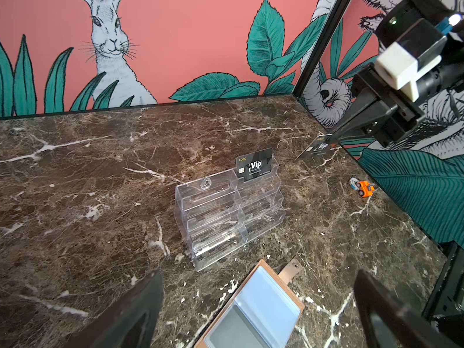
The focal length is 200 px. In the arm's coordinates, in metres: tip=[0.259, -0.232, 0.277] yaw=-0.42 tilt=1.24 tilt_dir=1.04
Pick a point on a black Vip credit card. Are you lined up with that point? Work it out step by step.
Black Vip credit card: pixel (317, 148)
Where the gripper would land if lowered straight down: (199, 336)
Offset right in the picture ≈ 0.116 m
Offset up in the picture ≈ 0.196 m
Picture right, in the arm's axes = (cos(yaw), sin(yaw)) = (cos(-0.42), sin(-0.42)) = (0.913, -0.408)
Picture up, in the arm's axes = (-sin(yaw), cos(yaw)) = (0.408, 0.913)
Move = offset right × picture right + offset up × picture up = 0.116 × (0.913, -0.408) + 0.196 × (0.408, 0.913) = (0.186, 0.132) m
Goal = tip + move = (0.259, -0.232) + (0.186, 0.132) = (0.445, -0.100) m
Distance to move = √(0.186² + 0.132²) = 0.228 m
Lined up (within 0.02 m)? 0.228 ≥ 0.02, so no
